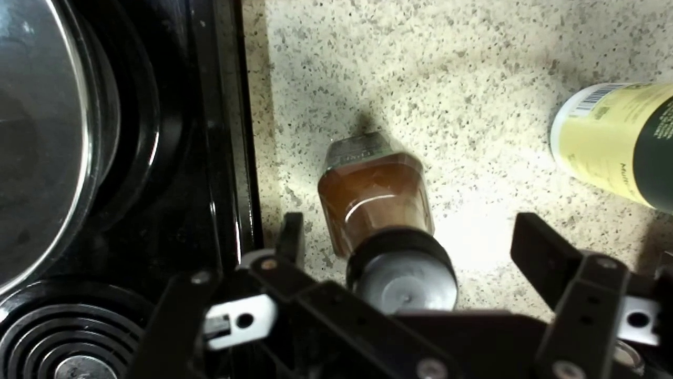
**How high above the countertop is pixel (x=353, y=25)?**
Around 0.0 cm

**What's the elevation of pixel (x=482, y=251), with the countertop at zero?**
Around 0.0 cm

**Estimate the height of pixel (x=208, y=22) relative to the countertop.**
Around 5.6 cm

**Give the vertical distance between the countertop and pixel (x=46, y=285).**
Around 5.5 cm

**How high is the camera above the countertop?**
Around 33.8 cm

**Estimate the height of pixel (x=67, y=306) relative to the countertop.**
Around 6.2 cm

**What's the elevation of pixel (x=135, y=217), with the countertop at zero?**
Around 5.4 cm

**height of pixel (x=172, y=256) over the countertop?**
Around 5.6 cm

